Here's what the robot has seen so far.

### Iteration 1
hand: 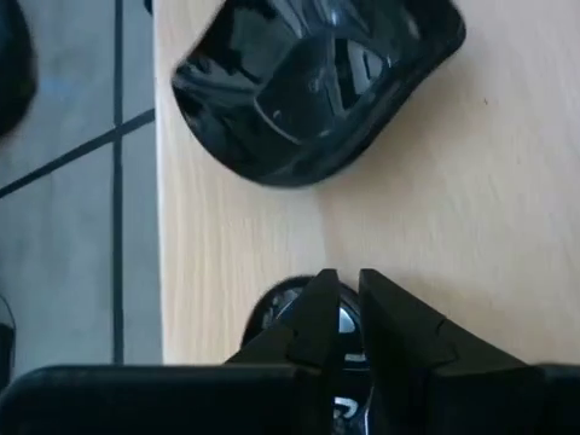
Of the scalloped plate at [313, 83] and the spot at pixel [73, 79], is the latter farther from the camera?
Yes


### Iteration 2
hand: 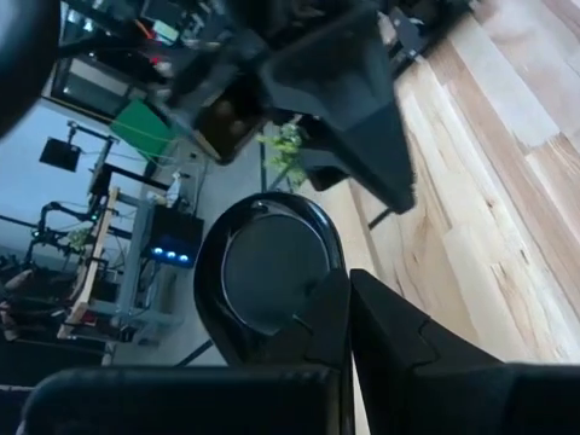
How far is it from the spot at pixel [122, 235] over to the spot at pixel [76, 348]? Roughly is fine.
120 centimeters

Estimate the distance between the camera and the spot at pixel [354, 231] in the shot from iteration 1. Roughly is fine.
14 centimeters

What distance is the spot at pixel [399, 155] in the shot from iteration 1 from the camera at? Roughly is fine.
13 centimeters

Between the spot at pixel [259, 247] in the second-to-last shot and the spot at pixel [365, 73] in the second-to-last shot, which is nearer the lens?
The spot at pixel [365, 73] in the second-to-last shot

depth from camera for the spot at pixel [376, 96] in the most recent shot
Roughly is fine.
17 centimeters

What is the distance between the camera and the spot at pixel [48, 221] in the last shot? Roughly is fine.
375 centimeters

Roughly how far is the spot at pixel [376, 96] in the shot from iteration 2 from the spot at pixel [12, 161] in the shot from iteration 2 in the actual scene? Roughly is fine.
462 centimeters

